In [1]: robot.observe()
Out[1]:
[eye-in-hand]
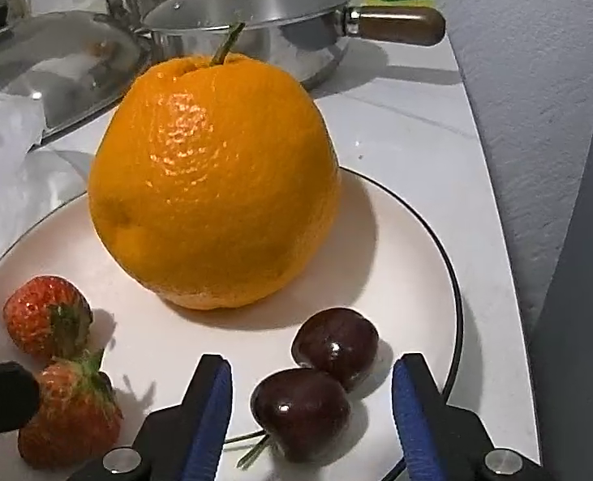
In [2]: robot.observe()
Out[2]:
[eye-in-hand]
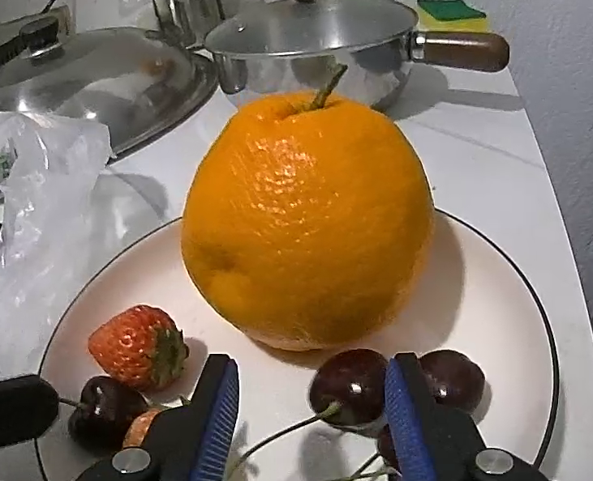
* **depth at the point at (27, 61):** 417 millimeters
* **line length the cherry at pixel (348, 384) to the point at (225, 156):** 82 millimeters
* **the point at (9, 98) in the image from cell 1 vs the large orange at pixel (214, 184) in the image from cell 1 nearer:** the large orange at pixel (214, 184) in the image from cell 1
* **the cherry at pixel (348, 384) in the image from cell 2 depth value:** 145 millimeters
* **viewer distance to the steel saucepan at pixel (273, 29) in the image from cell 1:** 307 millimeters
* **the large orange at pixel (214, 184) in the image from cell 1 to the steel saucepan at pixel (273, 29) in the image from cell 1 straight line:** 203 millimeters
